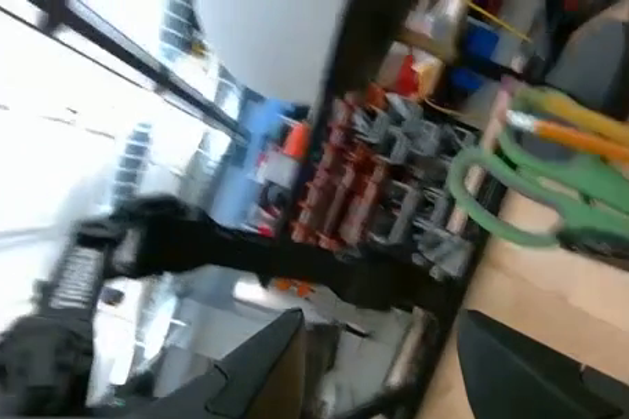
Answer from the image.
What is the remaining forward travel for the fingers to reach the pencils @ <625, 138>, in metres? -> 0.091 metres from the fingertips.
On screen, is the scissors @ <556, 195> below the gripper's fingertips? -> Nope.
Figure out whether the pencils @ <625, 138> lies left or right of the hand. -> Right.
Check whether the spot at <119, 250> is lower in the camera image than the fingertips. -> Nope.
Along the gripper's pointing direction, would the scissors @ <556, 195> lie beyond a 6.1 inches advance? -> Nope
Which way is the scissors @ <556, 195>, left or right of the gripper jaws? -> Confirmed: right.
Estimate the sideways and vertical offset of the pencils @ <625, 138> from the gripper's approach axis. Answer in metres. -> It's 0.107 metres to the right and 0.035 metres up.
